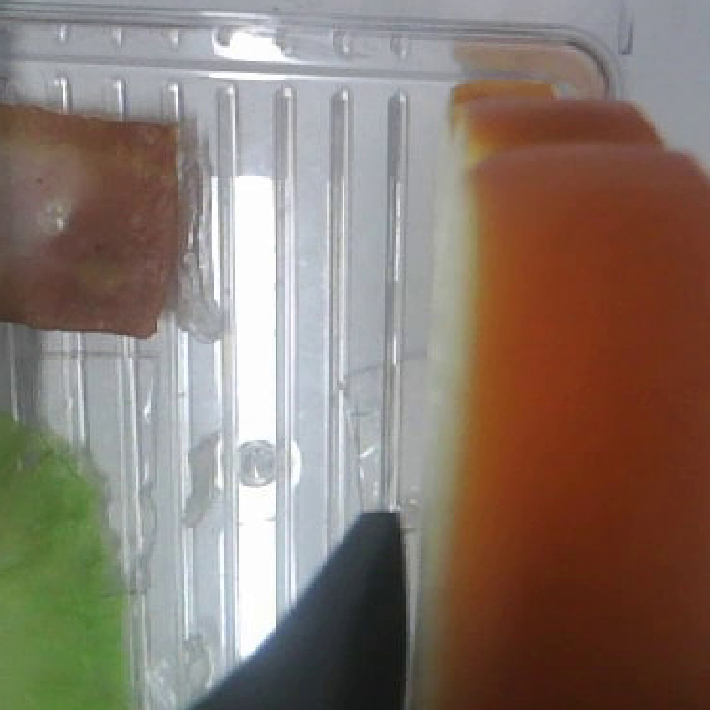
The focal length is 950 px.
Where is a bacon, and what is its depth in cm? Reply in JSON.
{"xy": [35, 217], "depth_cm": 19.0}
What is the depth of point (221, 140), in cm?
19.2
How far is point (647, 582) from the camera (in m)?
0.07
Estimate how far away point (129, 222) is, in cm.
18.9
